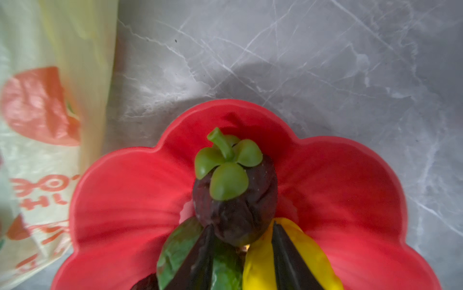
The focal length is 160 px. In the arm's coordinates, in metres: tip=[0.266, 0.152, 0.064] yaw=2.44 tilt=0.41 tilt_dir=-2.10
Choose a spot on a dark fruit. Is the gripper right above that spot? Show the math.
Dark fruit: at (235, 208)
Going straight down, the gripper lands at: (239, 234)
Error right in the picture ~ -0.001 m
Error up in the picture ~ 0.019 m
Picture right, in the arm's axes = (cos(yaw), sin(yaw)) = (cos(2.44), sin(2.44)) = (-0.764, 0.645)
Picture up, in the arm's axes = (-sin(yaw), cos(yaw)) = (-0.645, -0.764)
Move = error right * picture right + error up * picture up = -0.001 * (-0.764, 0.645) + 0.019 * (-0.645, -0.764) = (-0.011, -0.015) m
Goal = tip + move = (0.266, 0.152) + (-0.011, -0.015) = (0.255, 0.137) m
Length of the move = sqrt((-0.011)**2 + (-0.015)**2) = 0.019 m
Lined up (within 0.02 m)? 0.019 < 0.02, so yes
